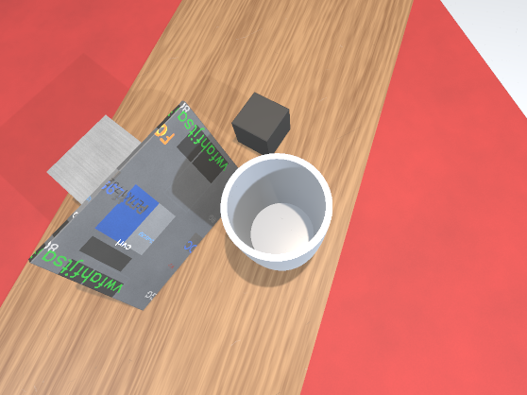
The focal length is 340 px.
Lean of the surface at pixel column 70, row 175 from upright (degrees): 90 degrees
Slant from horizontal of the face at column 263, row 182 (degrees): 88 degrees
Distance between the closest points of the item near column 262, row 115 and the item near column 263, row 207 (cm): 3.4 cm
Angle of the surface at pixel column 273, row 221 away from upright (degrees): 90 degrees
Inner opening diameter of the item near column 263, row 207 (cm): 5.5 cm
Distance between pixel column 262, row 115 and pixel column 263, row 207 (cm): 7.2 cm
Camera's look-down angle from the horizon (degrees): 71 degrees
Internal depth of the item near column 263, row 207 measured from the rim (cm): 7.6 cm
